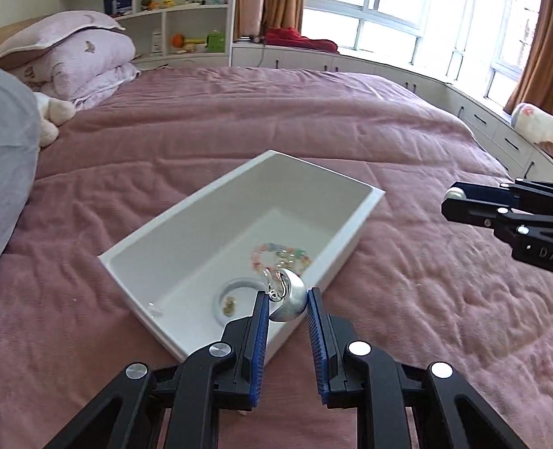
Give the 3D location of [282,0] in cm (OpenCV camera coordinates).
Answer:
(3.3, -170.0, 154.4)

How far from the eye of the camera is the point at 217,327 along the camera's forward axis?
0.286 metres

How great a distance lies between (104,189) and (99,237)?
12.9cm

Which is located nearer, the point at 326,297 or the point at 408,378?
the point at 408,378

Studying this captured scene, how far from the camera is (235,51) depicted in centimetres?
152.8

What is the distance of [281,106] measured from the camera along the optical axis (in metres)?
0.688

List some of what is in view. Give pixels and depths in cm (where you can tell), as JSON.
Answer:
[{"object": "pastel bead bracelet", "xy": [280, 256]}, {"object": "silver earring", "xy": [288, 297], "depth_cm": 11.6}, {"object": "pale ring-shaped bangle", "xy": [236, 292]}, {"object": "white box", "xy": [351, 230], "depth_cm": 26.5}, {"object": "pink bed cover", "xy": [435, 279], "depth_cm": 34.0}]

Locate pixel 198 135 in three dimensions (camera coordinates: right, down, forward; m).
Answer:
(-0.176, -0.201, 0.570)

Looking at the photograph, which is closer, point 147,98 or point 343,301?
point 343,301

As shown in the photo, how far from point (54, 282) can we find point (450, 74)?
343.5cm

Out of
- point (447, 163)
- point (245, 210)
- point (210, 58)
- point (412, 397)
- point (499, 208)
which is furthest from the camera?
point (210, 58)

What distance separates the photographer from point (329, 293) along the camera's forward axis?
0.317 metres

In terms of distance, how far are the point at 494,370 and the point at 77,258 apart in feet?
1.992

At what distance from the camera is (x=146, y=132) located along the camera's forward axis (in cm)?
56.9

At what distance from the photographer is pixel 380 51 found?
2125 mm

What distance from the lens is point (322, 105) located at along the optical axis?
70.7 cm

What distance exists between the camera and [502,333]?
26.7cm
